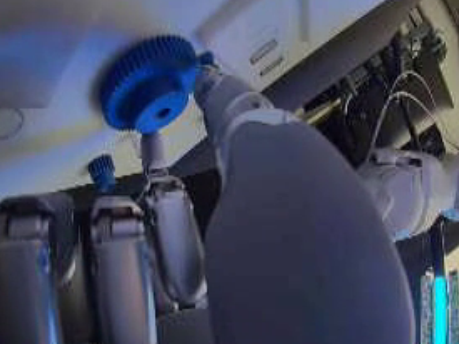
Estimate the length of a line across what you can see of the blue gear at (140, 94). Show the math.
True size ≈ 5.7 cm
Edges: (110, 125), (190, 45)
Apparent size = √((190 - 110)² + (125 - 45)²) = 113 px
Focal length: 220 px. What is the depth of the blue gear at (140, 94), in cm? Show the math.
Depth = focal length × true size / apparent size = 220 × 5.7 / 113 = 11.1 cm
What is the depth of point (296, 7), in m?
0.137
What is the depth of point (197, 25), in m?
0.111
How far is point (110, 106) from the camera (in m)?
0.109
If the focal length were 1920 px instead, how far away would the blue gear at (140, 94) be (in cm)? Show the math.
Depth = focal length × true size / apparent size = 1920 × 5.7 / 113 = 96.8 cm
